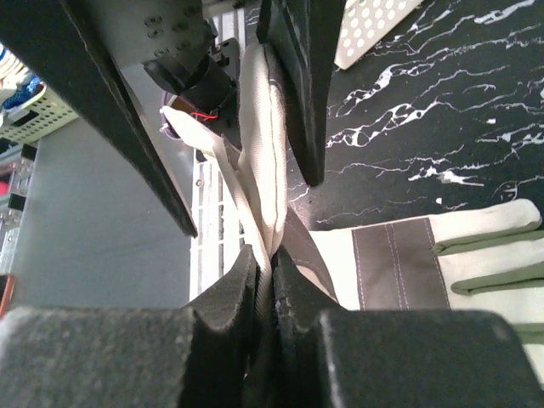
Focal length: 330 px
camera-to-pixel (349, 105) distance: 15.3 inches
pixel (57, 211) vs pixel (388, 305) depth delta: 11.5 inches
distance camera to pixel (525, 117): 11.8 inches
